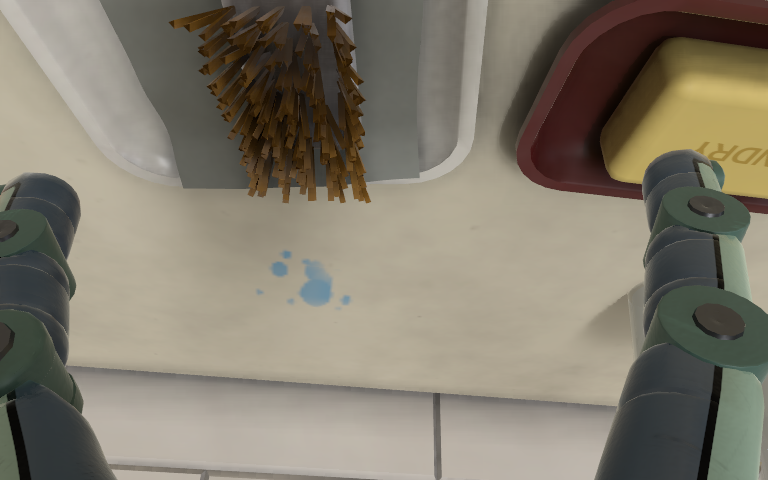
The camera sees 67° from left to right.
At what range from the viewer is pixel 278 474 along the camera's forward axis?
1.663 feet

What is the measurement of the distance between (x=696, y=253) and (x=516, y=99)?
178 mm

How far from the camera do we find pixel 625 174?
8.82 inches

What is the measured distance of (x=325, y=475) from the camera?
51.2cm

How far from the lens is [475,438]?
1.784 feet

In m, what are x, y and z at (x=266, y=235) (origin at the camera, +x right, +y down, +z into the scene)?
(-0.066, -0.003, 0.327)

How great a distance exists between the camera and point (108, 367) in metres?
0.520

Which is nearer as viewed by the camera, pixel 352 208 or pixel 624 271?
pixel 352 208

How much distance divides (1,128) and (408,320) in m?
0.268

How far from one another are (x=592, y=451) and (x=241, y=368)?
13.29 inches

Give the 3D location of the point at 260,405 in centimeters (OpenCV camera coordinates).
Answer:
(-11.3, 15.1, 53.2)

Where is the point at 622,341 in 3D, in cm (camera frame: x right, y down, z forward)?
(17.9, 7.6, 43.8)

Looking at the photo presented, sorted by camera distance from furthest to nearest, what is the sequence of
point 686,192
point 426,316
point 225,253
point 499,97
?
point 426,316
point 225,253
point 499,97
point 686,192

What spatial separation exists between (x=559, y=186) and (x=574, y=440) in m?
0.389

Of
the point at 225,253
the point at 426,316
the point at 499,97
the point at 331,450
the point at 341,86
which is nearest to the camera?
the point at 341,86

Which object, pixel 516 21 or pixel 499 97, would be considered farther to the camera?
pixel 499 97

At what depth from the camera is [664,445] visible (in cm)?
4.8

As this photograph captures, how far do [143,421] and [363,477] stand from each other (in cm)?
20.0

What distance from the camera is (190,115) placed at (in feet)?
0.789

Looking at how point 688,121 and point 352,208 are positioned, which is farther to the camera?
point 352,208

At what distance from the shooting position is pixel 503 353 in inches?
18.30

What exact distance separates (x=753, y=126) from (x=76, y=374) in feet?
1.777

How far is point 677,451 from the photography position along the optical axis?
4.8 centimetres
